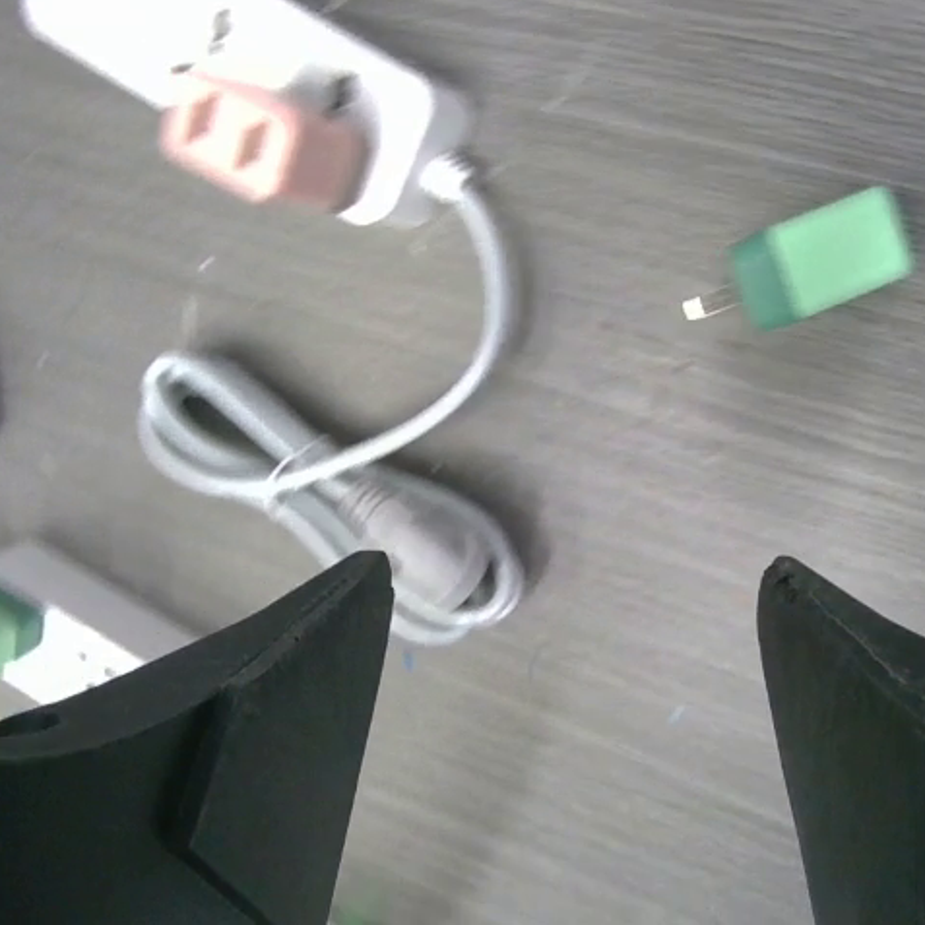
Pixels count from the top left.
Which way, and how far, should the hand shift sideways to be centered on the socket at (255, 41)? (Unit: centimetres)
10.4 cm left to line up with the socket at (255, 41).

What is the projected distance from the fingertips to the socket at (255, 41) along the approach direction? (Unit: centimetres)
About 19.8 cm along the axis.

